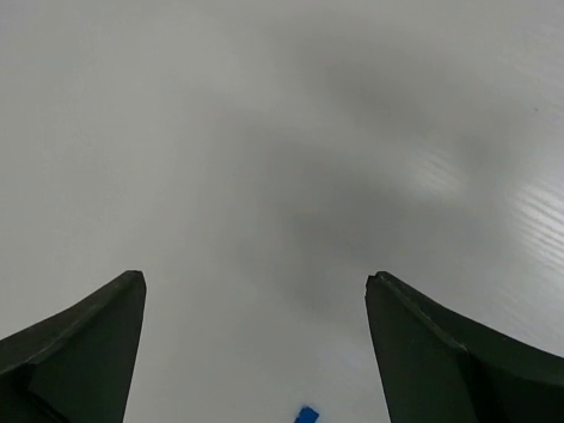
How far forward is the tiny blue lego, measured from the fingertips along where the gripper points? Answer: Approx. 15mm
The gripper needs to line up with the tiny blue lego; what side-to-side move does that take? Answer: Right by 31mm
